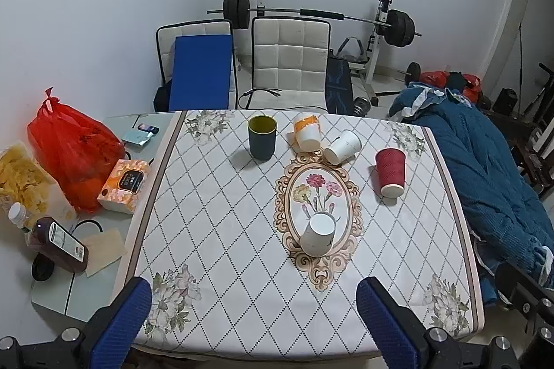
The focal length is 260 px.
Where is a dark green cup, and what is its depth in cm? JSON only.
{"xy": [261, 127], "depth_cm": 64.1}
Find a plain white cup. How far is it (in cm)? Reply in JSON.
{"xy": [318, 236], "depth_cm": 46.2}
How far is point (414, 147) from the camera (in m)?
0.671
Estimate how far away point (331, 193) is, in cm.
60.4
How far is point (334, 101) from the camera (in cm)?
178.3
